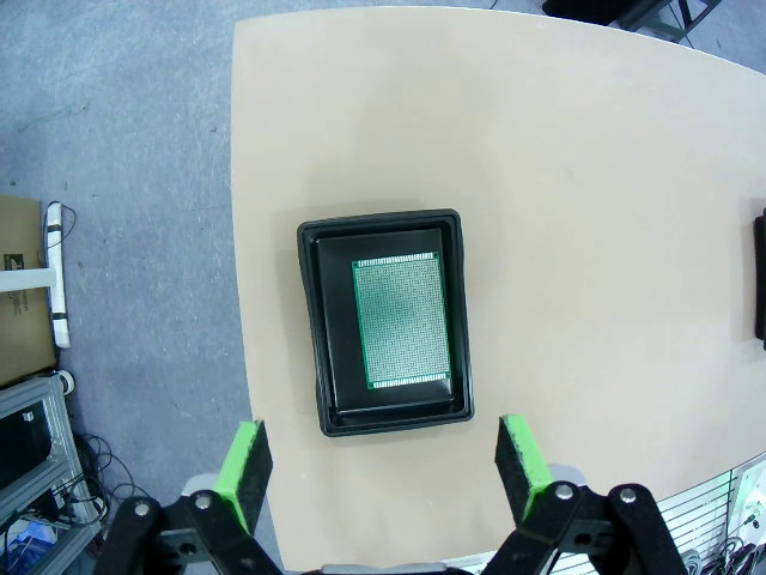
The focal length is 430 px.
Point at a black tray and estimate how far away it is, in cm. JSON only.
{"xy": [339, 246], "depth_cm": 38.4}
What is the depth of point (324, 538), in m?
0.41
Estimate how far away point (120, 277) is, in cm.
121.9
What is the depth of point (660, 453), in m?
0.43
